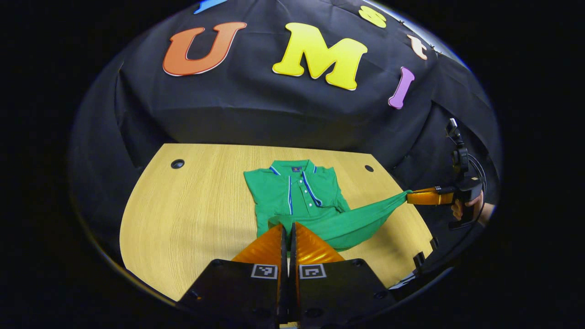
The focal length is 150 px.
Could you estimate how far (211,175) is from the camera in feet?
1.329

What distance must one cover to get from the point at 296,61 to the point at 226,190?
0.521 metres

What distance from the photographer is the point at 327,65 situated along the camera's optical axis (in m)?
0.390

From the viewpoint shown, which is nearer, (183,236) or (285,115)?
(183,236)

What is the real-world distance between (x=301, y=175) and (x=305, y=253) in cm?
40.7

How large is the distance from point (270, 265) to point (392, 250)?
1.414ft

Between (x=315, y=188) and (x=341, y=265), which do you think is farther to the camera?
(x=315, y=188)

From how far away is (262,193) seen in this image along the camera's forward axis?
1.298ft

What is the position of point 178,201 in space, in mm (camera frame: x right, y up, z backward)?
(-304, -101, -295)

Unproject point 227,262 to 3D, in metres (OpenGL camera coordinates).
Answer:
(-0.038, -0.064, -0.063)

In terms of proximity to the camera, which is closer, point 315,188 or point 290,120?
point 315,188

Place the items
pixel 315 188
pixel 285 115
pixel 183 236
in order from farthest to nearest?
pixel 285 115, pixel 315 188, pixel 183 236

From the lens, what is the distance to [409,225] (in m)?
0.376

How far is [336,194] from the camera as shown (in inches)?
17.15

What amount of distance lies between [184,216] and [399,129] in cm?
101.9

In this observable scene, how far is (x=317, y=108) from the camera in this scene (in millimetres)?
516

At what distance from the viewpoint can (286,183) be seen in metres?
0.448

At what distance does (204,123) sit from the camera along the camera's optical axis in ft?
1.506

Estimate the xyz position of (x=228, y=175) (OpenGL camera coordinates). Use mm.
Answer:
(-195, -25, -426)

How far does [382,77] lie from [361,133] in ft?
1.131

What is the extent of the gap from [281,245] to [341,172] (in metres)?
0.493

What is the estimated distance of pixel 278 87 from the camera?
0.432 m

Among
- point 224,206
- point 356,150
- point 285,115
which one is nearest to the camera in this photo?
point 224,206
